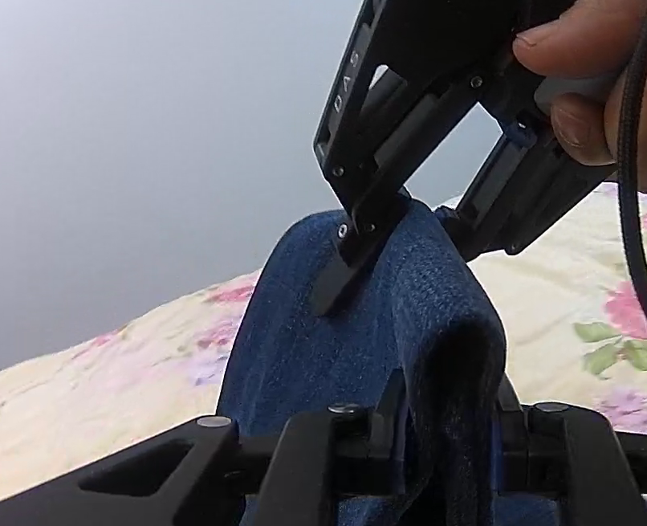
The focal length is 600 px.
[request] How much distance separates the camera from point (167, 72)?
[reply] It's roughly 205.5 centimetres from the lens.
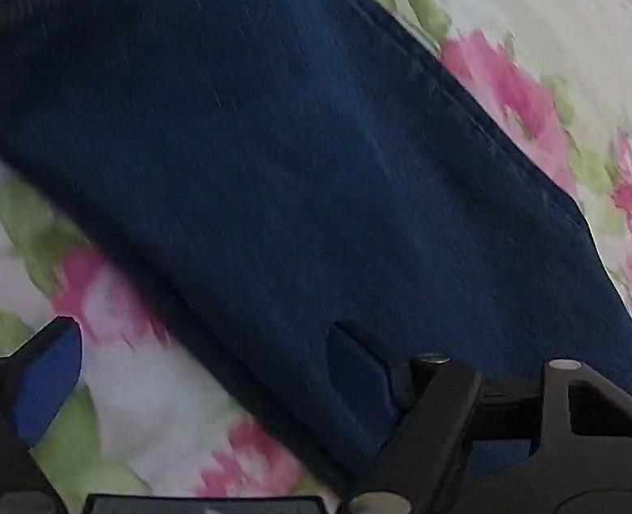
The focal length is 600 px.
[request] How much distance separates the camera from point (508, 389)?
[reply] It's roughly 10.2 centimetres from the lens.
